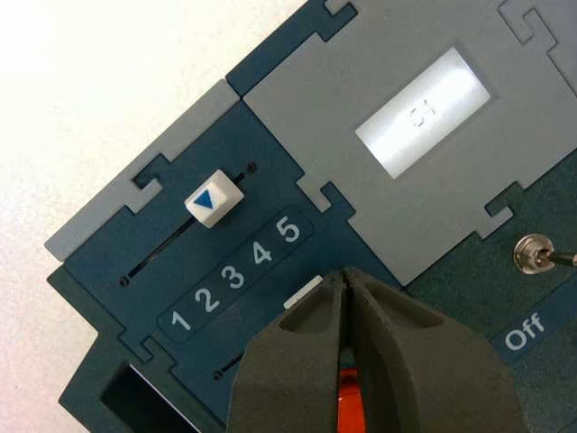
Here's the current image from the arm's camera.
- depth of the top slider seen at (213, 199)
A rough figure will do. Answer in a sentence.
- The picture puts the top slider seen at (213, 199) at a depth of 14 centimeters.
- How far is the point at (55, 186) from where the picture was taken? A rough figure will do. Answer in a sentence.
- As far as I can tell, the point at (55, 186) is 25 centimeters from the camera.
- From where the camera is, is the point at (400, 322) the more distant one compared to the point at (132, 307)? Answer yes or no.
- no
- Camera-to-point at (123, 393) range? A rough figure will do. Answer in a sentence.
- The distance between the lens and the point at (123, 393) is 19 centimeters.
- is the point at (83, 62) more distant from the lens than the point at (315, 157)
Answer yes or no.
- yes
- From where this photo was taken, how far away is the point at (381, 152)? A rough figure will do. Answer in a sentence.
- In this image, the depth of the point at (381, 152) is roughly 15 centimeters.
- How far from the top slider seen at (213, 199) is the point at (132, 307)? A rough figure will do. Answer in a sentence.
- distance from the point at (132, 307) to the top slider seen at (213, 199) is roughly 6 centimeters
